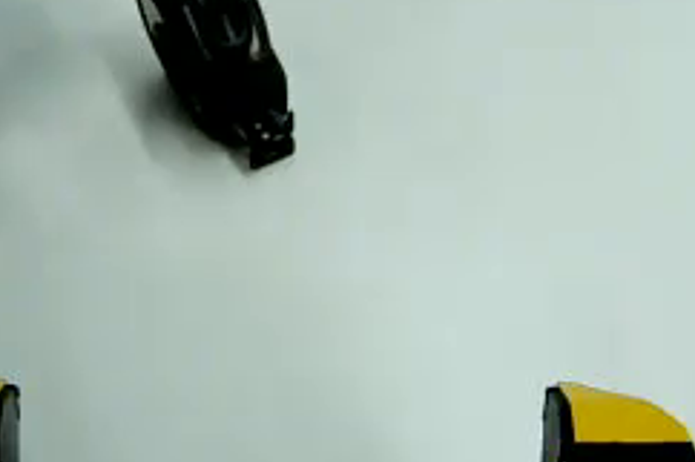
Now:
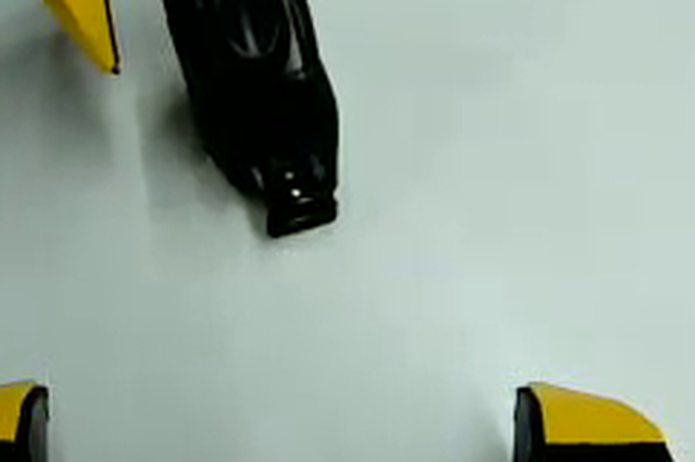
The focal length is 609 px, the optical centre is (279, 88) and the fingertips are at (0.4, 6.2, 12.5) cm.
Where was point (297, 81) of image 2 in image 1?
[256, 61]
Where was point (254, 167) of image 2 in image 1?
[234, 124]
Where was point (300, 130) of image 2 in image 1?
[266, 90]
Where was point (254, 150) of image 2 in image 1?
[235, 107]
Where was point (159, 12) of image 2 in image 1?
[134, 19]
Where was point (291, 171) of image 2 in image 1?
[259, 123]
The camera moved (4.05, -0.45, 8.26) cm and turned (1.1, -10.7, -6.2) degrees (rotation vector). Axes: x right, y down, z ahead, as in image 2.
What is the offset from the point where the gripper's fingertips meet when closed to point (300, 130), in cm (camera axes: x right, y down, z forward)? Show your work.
Same point in image 1: (266, 90)
Lens distortion: small
Without the rotation = (266, 90) rotated by (-1.1, 10.7, 6.2) degrees = (380, 107)
Parallax in x = 380 - 300 = 80 px
Pixels from centre = 380 - 279 = 101 px
Depth = (focal length * move right - pixels from centre * move ahead) / parallax = (609 * 4.05 - 101 * 8.26) / 80 = (2466.45 - 834.26) / 80 = 1632.19 / 80 = 20.4 cm
Right of the camera = (x - centre x) * depth / focal length = (300 - 279) * 20.4 / 609 = 0.7 cm
Down from the camera = (y - centre y) * depth / focal length = (130 - 88) * 20.4 / 609 = 1.4 cm
From the fingertips = (right, down, depth) - fingertips = (0.7, 1.4, 20.4) - (0.4, 6.2, 12.5) = (0.3, -4.8, 7.9) cm
Between the fingers? no
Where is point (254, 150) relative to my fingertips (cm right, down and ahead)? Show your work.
Same point in image 1: (235, 107)
Lens distortion: small
Without the rotation = (235, 107) rotated by (-1.1, 10.7, 6.2) degrees = (346, 120)
Parallax in x = 346 - 254 = 92 px
Pixels from centre = 346 - 279 = 67 px
Depth = (focal length * move right - pixels from centre * move ahead) / parallax = (609 * 4.05 - 67 * 8.26) / 92 = (2466.45 - 553.42) / 92 = 1913.03 / 92 = 20.8 cm
Right of the camera = (x - centre x) * depth / focal length = (254 - 279) * 20.8 / 609 = -0.9 cm
Down from the camera = (y - centre y) * depth / focal length = (150 - 88) * 20.8 / 609 = 2.1 cm
From the fingertips = (right, down, depth) - fingertips = (-0.9, 2.1, 20.8) - (0.4, 6.2, 12.5) = (-1.3, -4.1, 8.3) cm
Between the fingers? no
